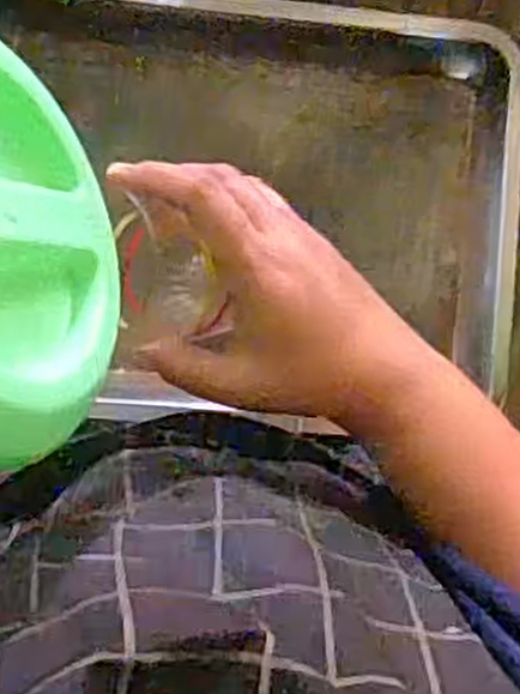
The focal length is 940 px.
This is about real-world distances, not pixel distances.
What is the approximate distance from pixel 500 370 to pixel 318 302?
0.303 m

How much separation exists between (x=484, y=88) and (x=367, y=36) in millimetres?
93

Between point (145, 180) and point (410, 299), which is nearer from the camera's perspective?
point (145, 180)

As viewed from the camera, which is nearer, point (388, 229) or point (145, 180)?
point (145, 180)

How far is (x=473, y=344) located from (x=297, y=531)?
0.330 m

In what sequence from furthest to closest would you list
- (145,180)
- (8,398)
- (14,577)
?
(145,180) > (14,577) > (8,398)

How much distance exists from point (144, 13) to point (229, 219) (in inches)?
13.13

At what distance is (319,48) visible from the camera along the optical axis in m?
0.666

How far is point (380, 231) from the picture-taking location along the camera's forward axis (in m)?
0.679

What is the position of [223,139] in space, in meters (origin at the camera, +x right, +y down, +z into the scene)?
(-0.027, -0.153, 0.681)

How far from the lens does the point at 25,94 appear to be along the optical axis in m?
0.331

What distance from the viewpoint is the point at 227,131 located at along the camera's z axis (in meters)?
0.680

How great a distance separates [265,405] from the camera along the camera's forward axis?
0.393 metres

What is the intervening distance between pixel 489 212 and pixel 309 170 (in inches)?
5.32

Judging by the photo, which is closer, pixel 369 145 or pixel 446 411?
pixel 446 411

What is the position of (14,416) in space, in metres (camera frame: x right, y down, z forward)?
(-0.073, 0.020, 0.292)

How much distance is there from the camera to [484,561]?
0.378 meters

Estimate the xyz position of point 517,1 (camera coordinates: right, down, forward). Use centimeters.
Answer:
(18.6, -24.9, 64.8)

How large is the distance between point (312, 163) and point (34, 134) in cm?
37.5

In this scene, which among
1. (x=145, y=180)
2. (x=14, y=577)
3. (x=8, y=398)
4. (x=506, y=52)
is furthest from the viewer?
(x=506, y=52)

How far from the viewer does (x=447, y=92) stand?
0.655 meters

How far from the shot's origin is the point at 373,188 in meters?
0.679

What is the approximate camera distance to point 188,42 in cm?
66.0
